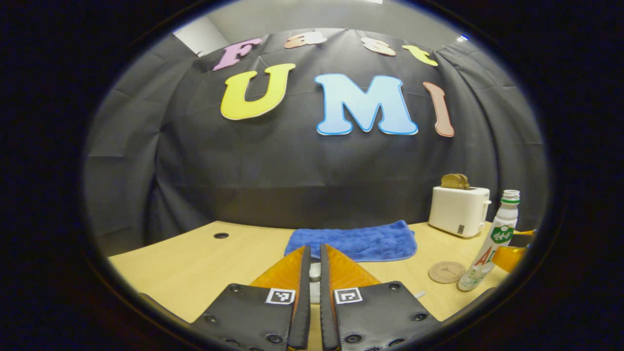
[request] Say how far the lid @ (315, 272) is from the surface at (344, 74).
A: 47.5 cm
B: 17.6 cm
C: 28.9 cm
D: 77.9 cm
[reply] D
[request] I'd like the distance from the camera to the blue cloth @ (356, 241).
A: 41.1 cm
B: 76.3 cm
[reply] A
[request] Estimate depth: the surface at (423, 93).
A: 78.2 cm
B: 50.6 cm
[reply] B
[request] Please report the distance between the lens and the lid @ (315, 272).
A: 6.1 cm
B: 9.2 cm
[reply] B
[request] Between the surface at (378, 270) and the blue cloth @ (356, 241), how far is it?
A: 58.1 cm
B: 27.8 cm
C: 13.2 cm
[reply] C
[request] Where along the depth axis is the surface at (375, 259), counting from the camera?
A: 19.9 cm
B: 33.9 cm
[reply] B
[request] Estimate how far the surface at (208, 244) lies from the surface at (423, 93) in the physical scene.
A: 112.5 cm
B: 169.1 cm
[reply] A
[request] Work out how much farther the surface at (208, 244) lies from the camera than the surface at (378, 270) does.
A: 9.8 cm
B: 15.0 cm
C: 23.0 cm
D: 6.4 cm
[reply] A
